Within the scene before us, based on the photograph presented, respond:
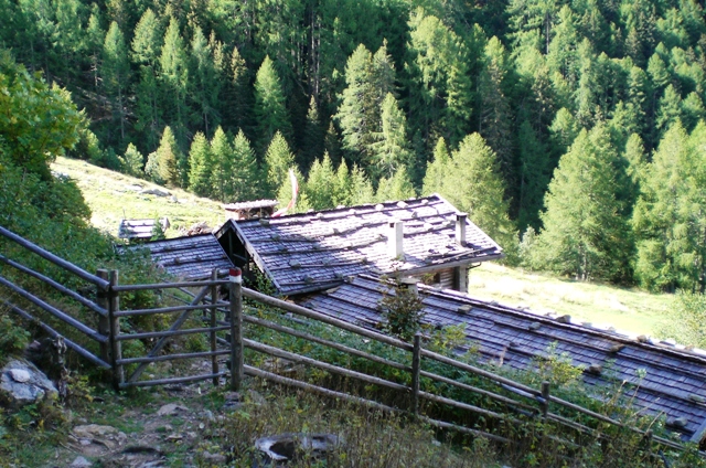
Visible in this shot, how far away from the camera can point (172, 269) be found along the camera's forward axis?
14930 millimetres

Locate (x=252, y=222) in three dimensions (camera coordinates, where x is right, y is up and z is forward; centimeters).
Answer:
(-270, 31, 1683)

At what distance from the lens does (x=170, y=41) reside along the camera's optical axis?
68.6m

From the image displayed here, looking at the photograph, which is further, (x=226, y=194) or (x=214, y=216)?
(x=226, y=194)

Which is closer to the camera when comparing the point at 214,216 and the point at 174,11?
the point at 214,216

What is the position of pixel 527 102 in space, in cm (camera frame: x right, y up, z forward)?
(2136, 1610, 7694)

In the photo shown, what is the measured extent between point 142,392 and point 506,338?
713 cm

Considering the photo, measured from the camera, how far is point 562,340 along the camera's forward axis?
1104cm

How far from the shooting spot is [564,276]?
4794cm

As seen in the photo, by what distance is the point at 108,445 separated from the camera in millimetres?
5090

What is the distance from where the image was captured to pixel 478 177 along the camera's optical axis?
1912 inches

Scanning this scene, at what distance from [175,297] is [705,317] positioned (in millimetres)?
24477

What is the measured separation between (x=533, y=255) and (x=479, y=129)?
29.2 metres

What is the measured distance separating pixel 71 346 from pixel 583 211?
46766 mm

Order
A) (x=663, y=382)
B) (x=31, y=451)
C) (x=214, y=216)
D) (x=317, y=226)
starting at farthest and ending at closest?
(x=214, y=216) → (x=317, y=226) → (x=663, y=382) → (x=31, y=451)

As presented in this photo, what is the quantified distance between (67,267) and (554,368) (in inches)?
251

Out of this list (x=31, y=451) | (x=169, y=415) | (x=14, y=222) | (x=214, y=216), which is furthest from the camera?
(x=214, y=216)

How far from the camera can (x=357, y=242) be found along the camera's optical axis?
55.9 ft

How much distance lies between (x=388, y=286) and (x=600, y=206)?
41.2 meters

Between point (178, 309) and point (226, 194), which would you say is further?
point (226, 194)

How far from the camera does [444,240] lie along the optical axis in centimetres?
1798

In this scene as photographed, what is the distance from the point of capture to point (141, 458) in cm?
491

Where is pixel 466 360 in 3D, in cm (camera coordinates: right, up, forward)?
(149, -167, 832)
